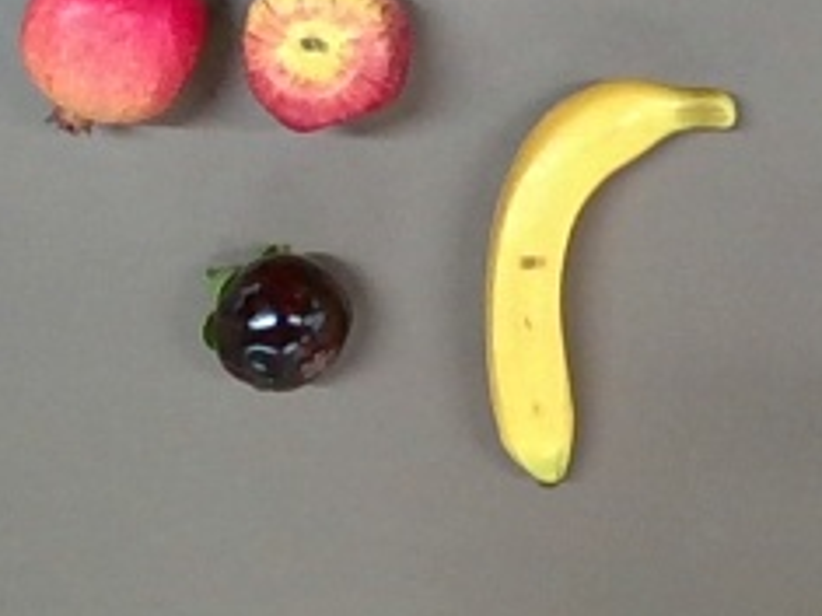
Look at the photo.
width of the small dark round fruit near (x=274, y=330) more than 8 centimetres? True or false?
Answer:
false
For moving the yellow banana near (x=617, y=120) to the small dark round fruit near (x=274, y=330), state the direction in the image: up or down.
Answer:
down
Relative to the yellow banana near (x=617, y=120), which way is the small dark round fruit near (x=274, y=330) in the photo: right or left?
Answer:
left
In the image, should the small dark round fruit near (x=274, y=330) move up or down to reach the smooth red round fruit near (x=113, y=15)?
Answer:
up
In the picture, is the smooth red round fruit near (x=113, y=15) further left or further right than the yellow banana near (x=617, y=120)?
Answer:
left
